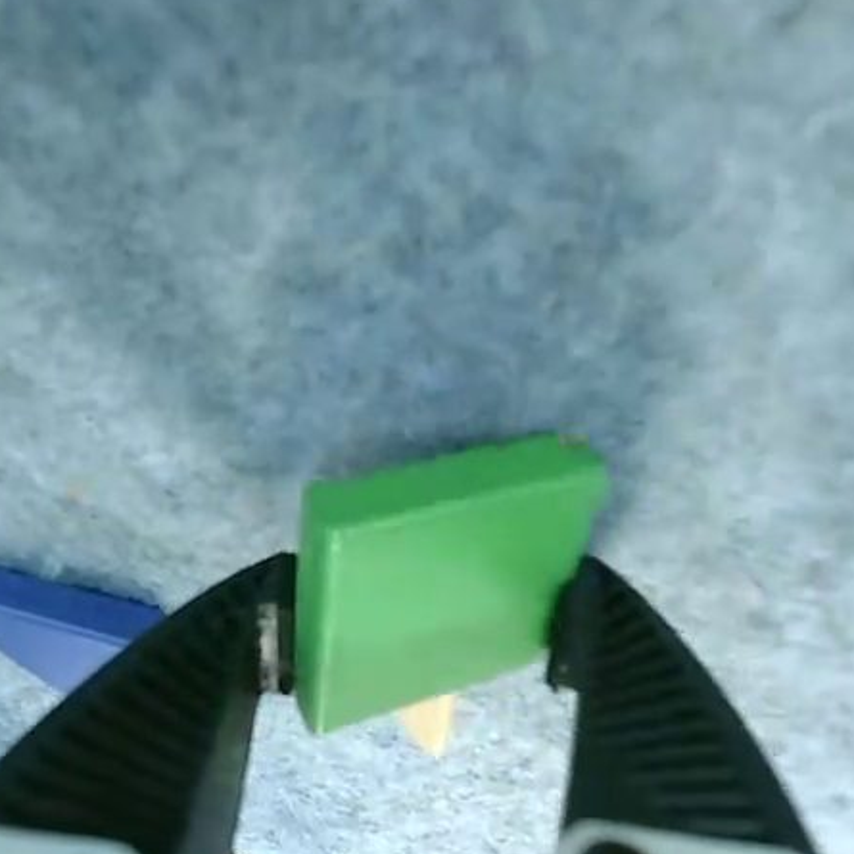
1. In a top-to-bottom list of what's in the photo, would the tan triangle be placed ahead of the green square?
No
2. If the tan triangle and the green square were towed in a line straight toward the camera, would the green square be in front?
Yes
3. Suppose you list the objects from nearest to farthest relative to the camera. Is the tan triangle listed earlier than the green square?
No
